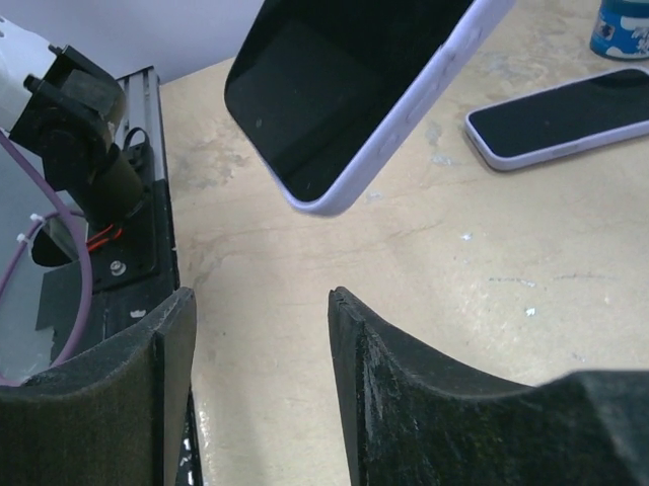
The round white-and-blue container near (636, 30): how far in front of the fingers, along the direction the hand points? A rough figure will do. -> 30 centimeters.
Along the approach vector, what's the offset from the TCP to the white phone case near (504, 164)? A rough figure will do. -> 19 centimeters.
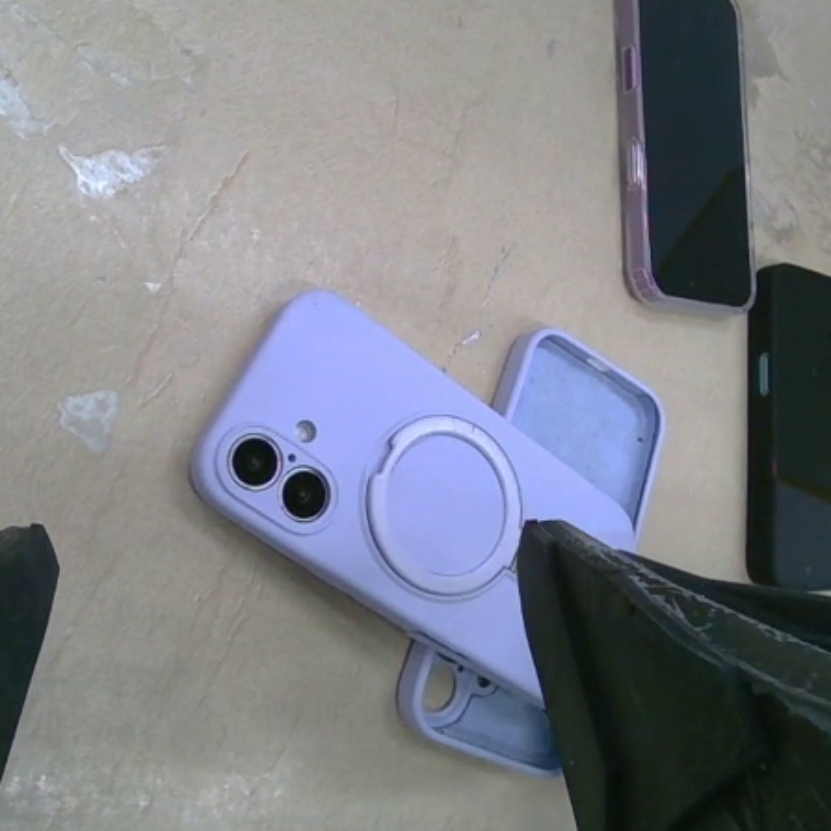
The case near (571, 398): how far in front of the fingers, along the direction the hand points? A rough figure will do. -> 12 centimeters.
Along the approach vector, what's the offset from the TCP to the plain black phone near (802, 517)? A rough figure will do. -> 13 centimeters.
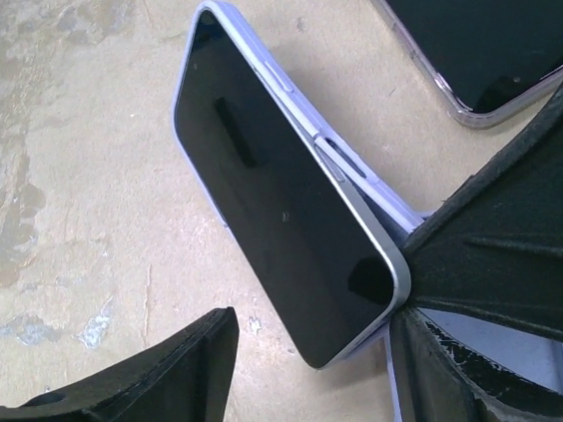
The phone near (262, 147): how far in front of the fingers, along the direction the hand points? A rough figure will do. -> 5 centimeters.
